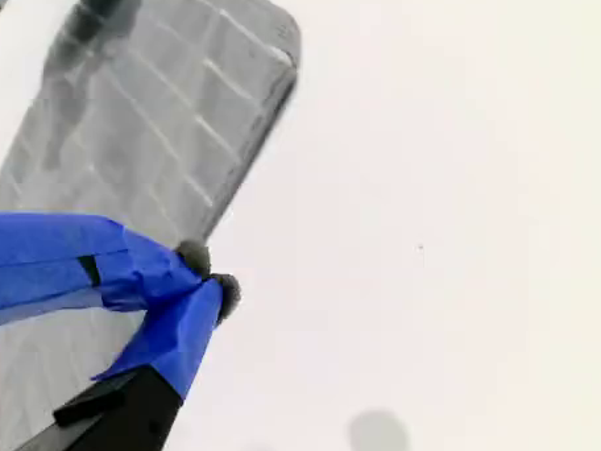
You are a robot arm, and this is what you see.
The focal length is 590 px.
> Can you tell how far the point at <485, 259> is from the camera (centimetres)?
18.2 cm
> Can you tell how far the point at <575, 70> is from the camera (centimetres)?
17.9 cm
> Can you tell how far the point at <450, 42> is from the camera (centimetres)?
21.1 cm
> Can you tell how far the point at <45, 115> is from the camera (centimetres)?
42.5 cm
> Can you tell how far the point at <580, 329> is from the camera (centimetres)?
16.0 cm
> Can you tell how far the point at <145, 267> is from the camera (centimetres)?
11.0 cm
